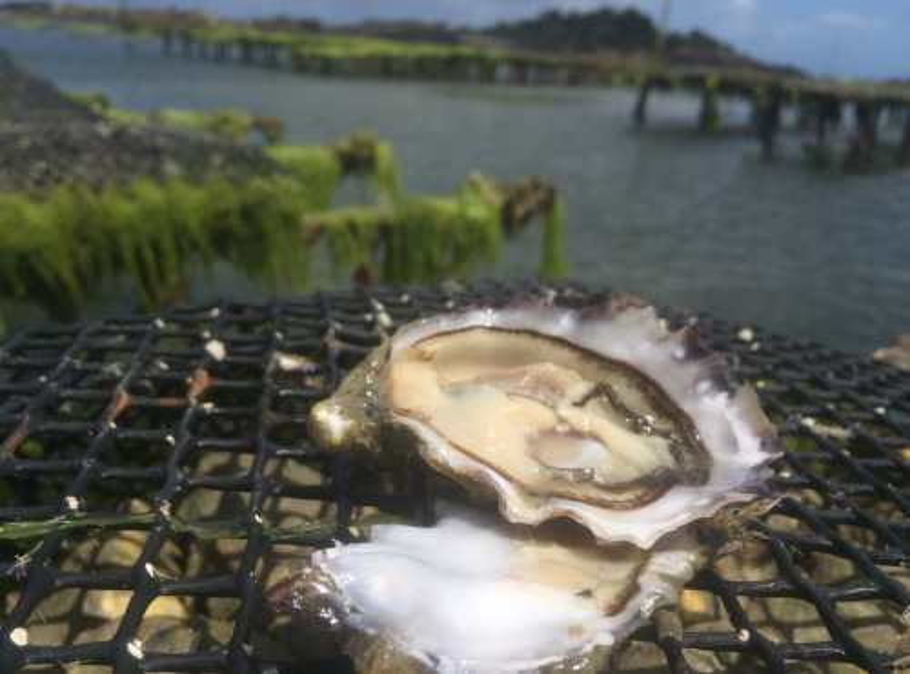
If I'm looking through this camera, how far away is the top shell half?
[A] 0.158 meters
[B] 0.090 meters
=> A
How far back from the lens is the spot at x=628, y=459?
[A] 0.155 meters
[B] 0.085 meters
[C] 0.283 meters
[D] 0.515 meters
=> A
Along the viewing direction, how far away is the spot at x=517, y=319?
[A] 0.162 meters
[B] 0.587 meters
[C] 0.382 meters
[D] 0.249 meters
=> A
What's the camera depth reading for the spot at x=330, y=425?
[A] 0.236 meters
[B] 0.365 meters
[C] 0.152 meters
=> C
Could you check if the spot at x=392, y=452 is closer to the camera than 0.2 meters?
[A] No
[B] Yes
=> B
